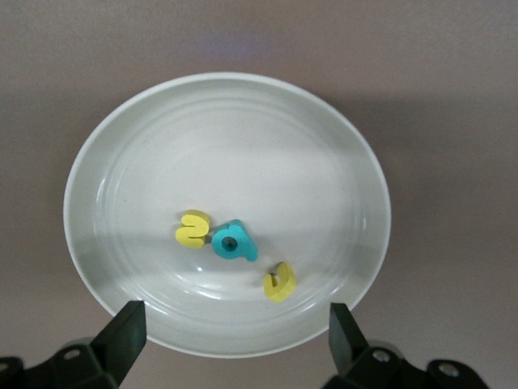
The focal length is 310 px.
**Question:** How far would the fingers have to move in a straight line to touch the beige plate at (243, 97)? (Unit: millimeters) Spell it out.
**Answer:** one hundred fourteen millimetres

